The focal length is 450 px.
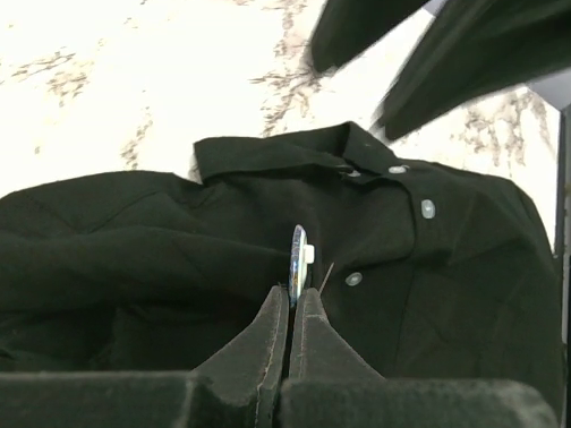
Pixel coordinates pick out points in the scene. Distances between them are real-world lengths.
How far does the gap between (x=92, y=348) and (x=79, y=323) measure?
0.042 ft

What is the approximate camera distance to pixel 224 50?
0.406 m

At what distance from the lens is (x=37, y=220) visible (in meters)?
0.204

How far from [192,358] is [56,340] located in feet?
0.200

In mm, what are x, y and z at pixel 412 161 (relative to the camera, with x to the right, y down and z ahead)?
(119, -49, 411)

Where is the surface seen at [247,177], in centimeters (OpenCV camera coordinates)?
(-2.4, -2.3, 29.1)

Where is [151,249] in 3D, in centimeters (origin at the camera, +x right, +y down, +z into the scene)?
(-5.8, 1.6, 19.5)

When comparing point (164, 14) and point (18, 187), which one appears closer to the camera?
point (18, 187)

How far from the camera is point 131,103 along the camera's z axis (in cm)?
34.3

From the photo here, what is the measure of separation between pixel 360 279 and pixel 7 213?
219mm

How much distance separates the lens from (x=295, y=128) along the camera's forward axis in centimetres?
39.7

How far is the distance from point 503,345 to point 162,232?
0.966 feet

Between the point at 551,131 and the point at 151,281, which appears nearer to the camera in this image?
the point at 151,281

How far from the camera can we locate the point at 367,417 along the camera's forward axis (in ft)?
0.102

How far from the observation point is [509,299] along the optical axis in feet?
1.153

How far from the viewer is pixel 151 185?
0.242 meters

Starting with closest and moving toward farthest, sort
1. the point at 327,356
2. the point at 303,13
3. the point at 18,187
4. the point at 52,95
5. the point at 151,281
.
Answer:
the point at 327,356, the point at 151,281, the point at 18,187, the point at 52,95, the point at 303,13

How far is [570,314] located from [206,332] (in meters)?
0.398

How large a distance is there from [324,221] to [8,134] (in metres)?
0.210

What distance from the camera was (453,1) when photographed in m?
0.113

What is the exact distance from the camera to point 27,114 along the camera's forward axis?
1.012 ft

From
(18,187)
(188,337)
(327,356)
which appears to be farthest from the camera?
(18,187)
